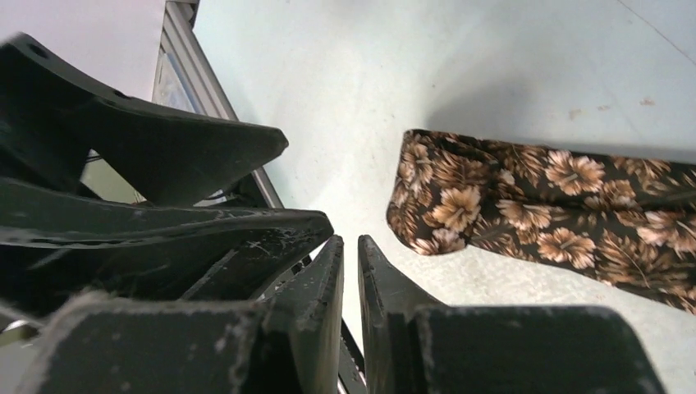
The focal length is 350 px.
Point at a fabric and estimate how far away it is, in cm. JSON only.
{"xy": [588, 213], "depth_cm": 16.3}
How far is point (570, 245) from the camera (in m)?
0.173
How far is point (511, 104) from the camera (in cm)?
18.7
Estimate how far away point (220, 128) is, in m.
0.178
